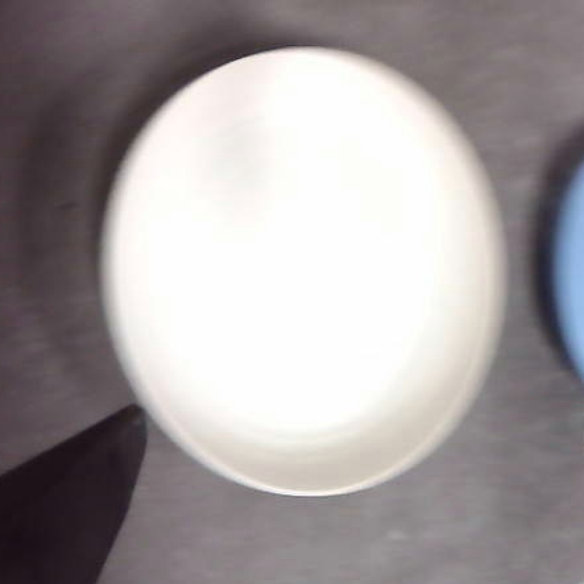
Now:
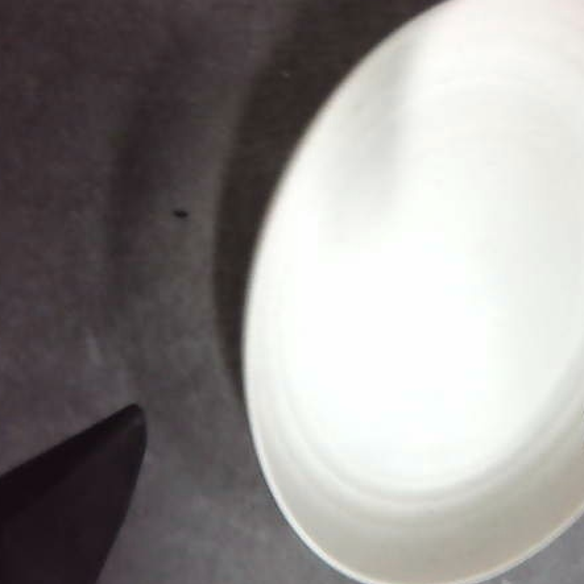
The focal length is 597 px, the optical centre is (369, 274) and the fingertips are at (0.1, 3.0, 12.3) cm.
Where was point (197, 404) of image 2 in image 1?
[86, 342]
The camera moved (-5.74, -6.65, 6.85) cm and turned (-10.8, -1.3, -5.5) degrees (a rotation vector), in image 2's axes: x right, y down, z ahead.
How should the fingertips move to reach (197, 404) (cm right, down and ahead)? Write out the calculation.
Same point in image 1: (86, 342)
Lens distortion: small
Without the rotation = (86, 342) rotated by (10.8, 1.3, 5.5) degrees = (102, 203)
Disparity in y = 203 - 404 = -201 px
Pixels from centre = 203 - 274 = -71 px
Depth = (focal length * move down - pixels from centre * move ahead) / disparity = (597 * (-6.65) - (-71) * 6.85) / (-201) = (-3970.05 - (-486.35)) / (-201) = -3483.7 / (-201) = 17.3 cm
Right of the camera = (x - centre x) * depth / focal length = (197 - 369) * 17.3 / 597 = -5.0 cm
Down from the camera = (y - centre y) * depth / focal length = (404 - 274) * 17.3 / 597 = 3.8 cm
From the fingertips = (right, down, depth) - fingertips = (-5.0, 3.8, 17.3) - (0.1, 3.0, 12.3) = (-5.1, 0.8, 5.0) cm
Between the fingers? no
